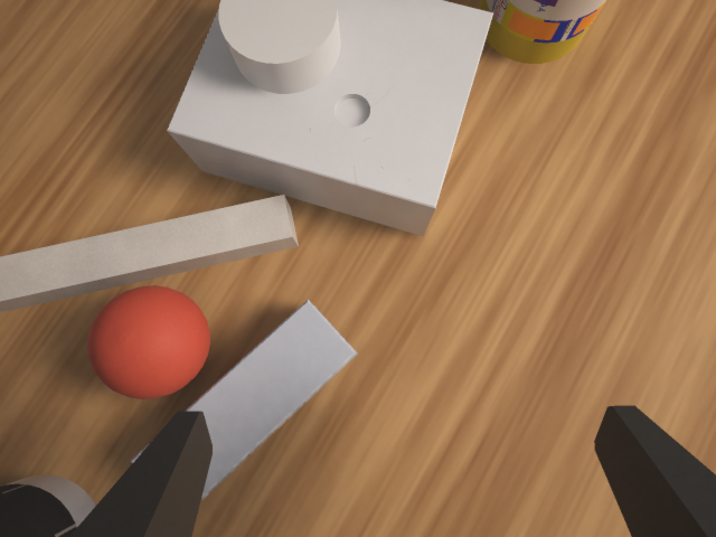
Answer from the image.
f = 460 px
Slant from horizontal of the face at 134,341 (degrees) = 10 deg
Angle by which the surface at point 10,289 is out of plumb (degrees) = 90 deg
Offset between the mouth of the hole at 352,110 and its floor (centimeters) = 0.3 centimetres
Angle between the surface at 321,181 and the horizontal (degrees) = 90 deg
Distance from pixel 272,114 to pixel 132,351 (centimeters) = 9.9 centimetres
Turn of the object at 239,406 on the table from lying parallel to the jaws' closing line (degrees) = 42 deg
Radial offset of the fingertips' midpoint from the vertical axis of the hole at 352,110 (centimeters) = 11.0 centimetres
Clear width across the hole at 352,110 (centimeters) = 1.4 centimetres
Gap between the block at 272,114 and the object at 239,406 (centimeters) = 4.4 centimetres
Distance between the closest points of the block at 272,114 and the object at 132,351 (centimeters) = 5.6 centimetres
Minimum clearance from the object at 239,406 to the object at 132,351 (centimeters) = 0.8 centimetres
